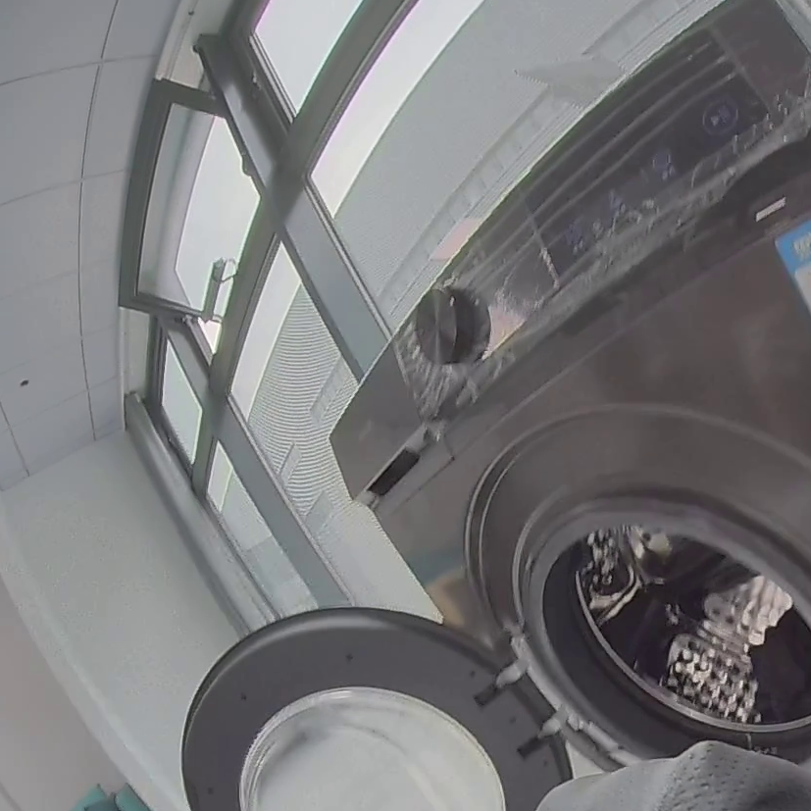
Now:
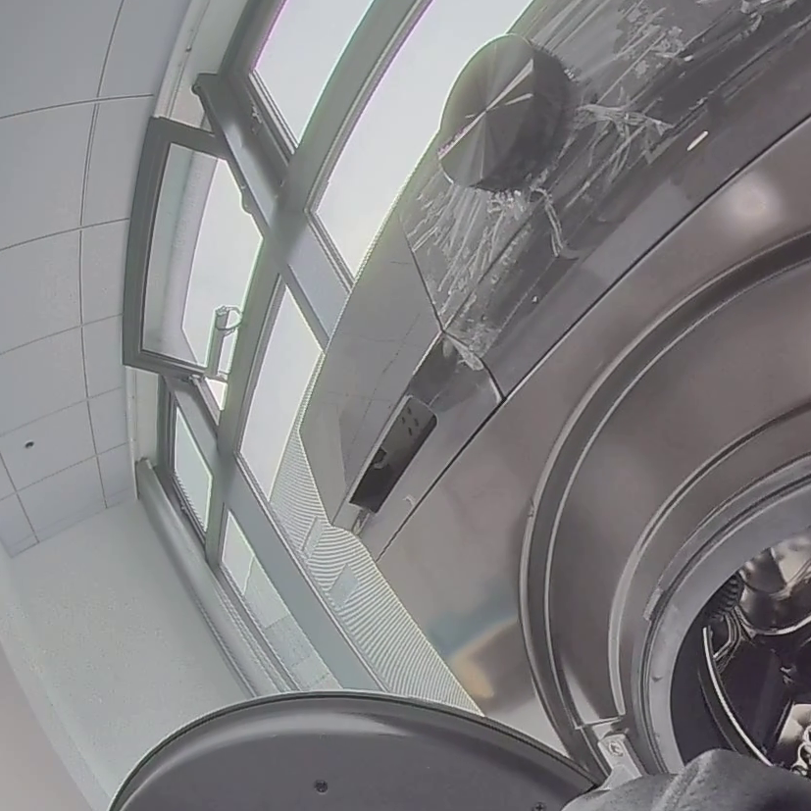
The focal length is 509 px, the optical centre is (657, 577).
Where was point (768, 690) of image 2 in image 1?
[648, 620]
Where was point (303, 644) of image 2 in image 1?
[283, 565]
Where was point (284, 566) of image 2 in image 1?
[271, 497]
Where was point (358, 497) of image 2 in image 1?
[372, 488]
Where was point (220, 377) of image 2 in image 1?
[214, 319]
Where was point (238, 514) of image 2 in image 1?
[228, 447]
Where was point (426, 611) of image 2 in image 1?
[411, 558]
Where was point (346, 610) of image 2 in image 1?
[329, 540]
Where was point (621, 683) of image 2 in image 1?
[520, 605]
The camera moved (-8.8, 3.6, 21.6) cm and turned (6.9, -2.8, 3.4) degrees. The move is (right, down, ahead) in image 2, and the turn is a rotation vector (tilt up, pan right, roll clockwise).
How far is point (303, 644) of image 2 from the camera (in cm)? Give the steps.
Same point in image 1: (283, 565)
Lens distortion: too large to triangulate
Depth ≈ 259.1 cm
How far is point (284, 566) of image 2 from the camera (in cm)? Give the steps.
Same point in image 1: (271, 497)
Lens distortion: too large to triangulate
Depth ≈ 222.0 cm
